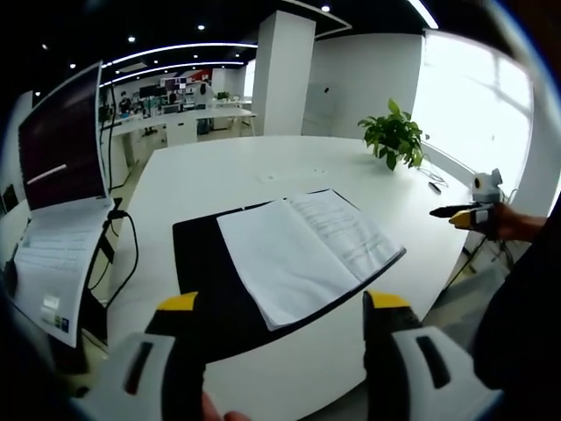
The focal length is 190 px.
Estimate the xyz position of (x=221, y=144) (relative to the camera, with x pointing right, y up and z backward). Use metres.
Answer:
(-0.336, 0.364, -0.925)

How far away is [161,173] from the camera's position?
0.604 metres

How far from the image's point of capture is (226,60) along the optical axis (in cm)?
493.1

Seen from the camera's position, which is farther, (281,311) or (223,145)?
(223,145)

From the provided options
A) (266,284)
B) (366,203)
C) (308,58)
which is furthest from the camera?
(308,58)

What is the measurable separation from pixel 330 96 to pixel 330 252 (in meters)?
3.366

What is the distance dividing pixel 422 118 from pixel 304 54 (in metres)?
2.022

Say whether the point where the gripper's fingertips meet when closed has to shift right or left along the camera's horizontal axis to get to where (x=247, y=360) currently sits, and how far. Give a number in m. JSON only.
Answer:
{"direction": "left", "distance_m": 0.052}

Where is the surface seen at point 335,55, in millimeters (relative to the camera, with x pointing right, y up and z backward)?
(959, 2839, -2384)

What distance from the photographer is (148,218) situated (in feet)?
1.288

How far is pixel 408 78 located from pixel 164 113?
4.492 m

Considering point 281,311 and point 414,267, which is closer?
point 281,311

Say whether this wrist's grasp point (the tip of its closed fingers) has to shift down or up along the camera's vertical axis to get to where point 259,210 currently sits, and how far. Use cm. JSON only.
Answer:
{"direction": "up", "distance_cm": 6.1}

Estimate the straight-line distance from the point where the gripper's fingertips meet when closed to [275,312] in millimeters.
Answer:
173

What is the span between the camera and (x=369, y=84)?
2.129 metres

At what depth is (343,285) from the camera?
0.987ft

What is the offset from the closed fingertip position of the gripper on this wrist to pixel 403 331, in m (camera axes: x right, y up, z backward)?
(0.050, 0.005, 0.060)

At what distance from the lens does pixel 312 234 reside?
1.325ft

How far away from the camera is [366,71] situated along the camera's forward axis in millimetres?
2063

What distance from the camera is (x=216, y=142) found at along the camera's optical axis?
94.5 centimetres

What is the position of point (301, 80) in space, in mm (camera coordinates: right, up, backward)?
(312, 2128, -2455)

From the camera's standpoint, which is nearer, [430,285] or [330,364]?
[330,364]

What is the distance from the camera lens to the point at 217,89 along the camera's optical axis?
5650 mm

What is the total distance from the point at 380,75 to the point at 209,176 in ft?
9.448

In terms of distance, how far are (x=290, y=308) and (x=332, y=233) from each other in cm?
20.7

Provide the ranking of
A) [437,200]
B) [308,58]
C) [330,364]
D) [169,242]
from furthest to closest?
[308,58] > [437,200] > [169,242] > [330,364]
